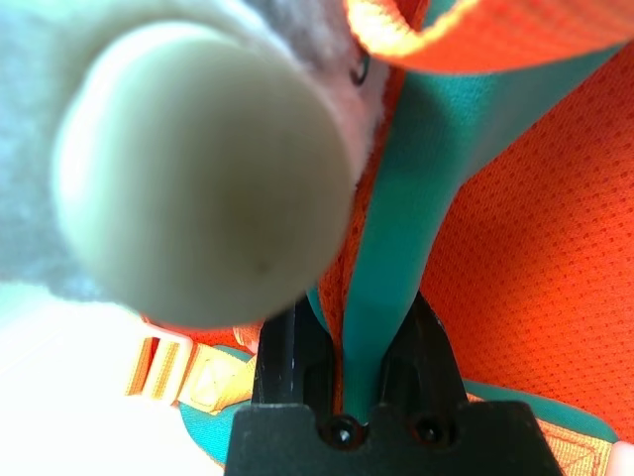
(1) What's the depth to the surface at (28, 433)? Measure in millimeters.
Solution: 205 mm
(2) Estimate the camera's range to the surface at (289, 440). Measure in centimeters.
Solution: 6.2 cm
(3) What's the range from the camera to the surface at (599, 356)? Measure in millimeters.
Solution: 116 mm
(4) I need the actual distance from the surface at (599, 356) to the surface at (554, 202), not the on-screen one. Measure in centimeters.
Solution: 4.8 cm
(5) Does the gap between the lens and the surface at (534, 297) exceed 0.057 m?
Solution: Yes
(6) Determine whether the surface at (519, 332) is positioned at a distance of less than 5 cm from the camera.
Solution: No
